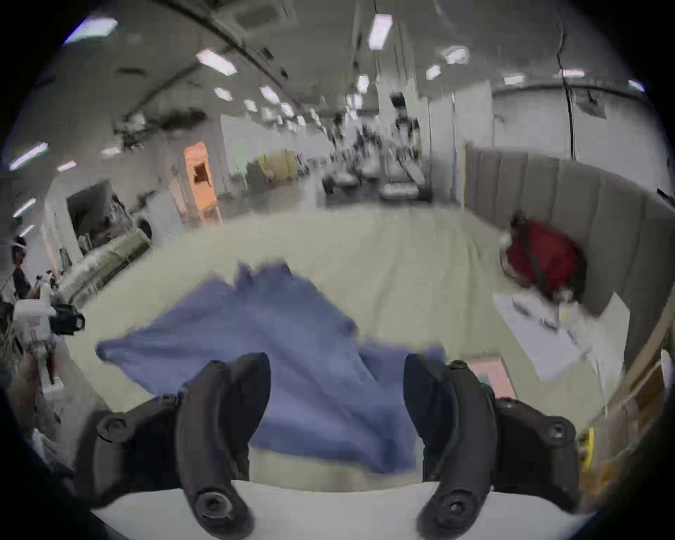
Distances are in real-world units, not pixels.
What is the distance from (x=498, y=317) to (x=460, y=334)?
0.107 meters

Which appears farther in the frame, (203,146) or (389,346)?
(203,146)

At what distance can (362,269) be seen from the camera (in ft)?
1.681

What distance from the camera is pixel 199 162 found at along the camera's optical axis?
547.4 cm

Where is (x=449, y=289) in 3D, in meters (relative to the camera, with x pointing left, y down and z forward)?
(-0.254, 0.043, 0.406)

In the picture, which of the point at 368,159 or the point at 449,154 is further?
the point at 368,159

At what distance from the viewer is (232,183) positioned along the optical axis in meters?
5.964

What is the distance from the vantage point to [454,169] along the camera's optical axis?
8.621 ft

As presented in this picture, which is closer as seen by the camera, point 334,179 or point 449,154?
point 449,154

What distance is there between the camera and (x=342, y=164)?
3.567 meters

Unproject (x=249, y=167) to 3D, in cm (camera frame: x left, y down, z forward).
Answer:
(306.0, -355.5, 589.4)

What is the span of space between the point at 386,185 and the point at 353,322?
97.16 inches

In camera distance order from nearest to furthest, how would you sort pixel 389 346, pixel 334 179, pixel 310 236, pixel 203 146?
1. pixel 389 346
2. pixel 310 236
3. pixel 334 179
4. pixel 203 146

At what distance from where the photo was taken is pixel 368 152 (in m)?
4.305

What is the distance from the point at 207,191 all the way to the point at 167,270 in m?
7.435

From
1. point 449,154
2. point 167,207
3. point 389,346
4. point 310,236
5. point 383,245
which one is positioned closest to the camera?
point 389,346

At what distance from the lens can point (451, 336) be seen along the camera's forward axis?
30.0cm

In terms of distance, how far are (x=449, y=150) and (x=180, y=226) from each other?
14.743 feet

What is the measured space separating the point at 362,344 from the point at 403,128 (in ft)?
8.033

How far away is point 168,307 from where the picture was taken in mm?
425

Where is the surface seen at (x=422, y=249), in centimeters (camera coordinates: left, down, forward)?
(-25.8, -6.3, 57.2)

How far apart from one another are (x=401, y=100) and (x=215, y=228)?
2.490 meters

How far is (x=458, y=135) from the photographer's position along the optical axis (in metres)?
2.211
